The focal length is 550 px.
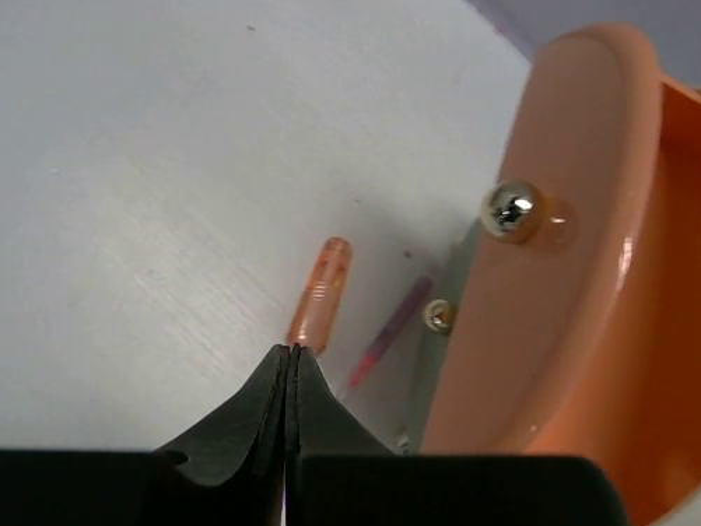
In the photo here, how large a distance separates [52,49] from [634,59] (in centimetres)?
35.0

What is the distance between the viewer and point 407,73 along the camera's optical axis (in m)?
0.459

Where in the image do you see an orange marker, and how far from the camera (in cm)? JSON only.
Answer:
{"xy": [321, 290], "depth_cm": 38.1}

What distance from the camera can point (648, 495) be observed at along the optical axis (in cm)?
18.9

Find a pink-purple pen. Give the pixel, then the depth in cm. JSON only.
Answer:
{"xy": [386, 335], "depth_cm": 39.9}

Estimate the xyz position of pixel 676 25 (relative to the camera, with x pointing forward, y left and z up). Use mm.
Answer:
(430, -240, 174)

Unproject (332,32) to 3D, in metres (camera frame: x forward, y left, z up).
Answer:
(0.442, 0.015, 0.181)

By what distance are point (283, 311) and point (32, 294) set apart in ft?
0.525

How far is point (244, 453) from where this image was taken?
76mm

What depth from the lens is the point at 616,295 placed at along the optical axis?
16.2 centimetres

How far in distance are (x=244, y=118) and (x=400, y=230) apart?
5.61 inches

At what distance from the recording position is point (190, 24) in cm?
40.3

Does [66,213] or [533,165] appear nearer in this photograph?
[533,165]

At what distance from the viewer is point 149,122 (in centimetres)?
37.6

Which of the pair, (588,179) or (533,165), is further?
(533,165)

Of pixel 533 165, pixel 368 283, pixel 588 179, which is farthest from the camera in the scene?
pixel 368 283

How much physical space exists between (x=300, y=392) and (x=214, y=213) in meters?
0.289

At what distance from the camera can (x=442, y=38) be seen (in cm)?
47.9

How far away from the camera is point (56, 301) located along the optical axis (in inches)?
12.99
